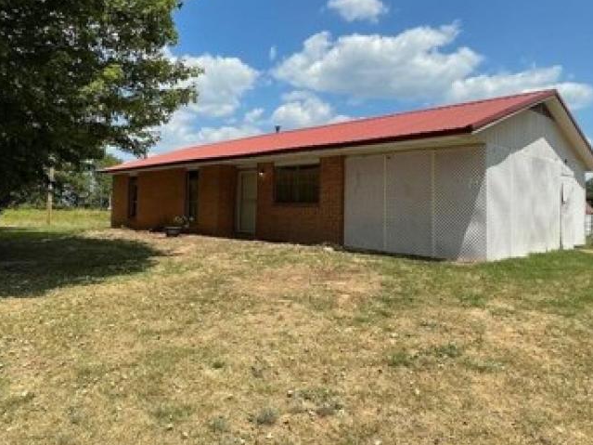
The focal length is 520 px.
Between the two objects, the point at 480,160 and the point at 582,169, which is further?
the point at 582,169

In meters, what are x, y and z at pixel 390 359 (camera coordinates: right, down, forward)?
(0.91, 1.34, 5.35)

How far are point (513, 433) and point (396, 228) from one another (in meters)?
8.83

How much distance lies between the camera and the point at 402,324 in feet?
21.3

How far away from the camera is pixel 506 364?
530 cm

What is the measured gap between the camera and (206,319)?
6645 millimetres

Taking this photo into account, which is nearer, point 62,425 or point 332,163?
point 62,425

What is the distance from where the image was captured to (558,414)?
4308mm

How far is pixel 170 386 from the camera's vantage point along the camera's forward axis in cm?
468

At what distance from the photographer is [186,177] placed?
19.6 m

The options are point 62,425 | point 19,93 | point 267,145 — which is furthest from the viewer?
point 267,145

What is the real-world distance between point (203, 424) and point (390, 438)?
4.52ft

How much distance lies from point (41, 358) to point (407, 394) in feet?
11.8

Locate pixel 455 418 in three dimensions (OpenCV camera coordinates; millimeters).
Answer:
(1204, 1485, 4200)

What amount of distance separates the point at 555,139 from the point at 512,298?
9.14 metres

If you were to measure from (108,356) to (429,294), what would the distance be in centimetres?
475

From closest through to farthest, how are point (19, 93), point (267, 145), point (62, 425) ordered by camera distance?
point (62, 425)
point (19, 93)
point (267, 145)

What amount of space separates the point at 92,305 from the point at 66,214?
33775 millimetres

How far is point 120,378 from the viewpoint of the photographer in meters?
4.83

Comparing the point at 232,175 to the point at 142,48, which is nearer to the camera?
the point at 142,48

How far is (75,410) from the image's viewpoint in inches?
167

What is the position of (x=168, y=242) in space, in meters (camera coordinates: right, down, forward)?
(-3.73, 0.56, 15.09)

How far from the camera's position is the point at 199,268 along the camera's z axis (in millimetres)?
10324
